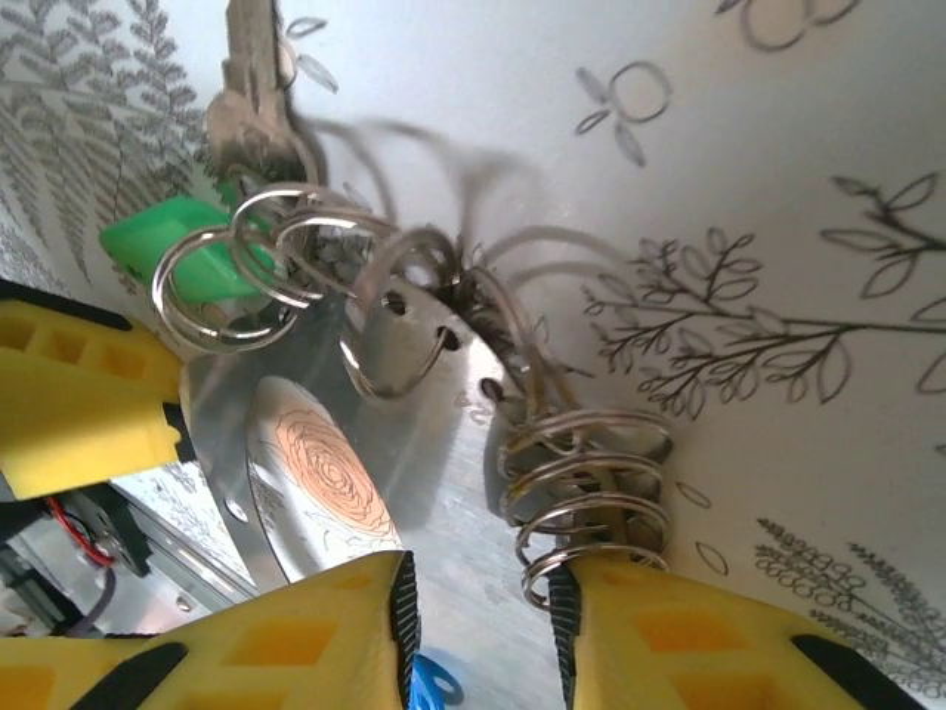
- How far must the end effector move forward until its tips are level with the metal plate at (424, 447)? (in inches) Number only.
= 0.8
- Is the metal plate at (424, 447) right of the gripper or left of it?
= left
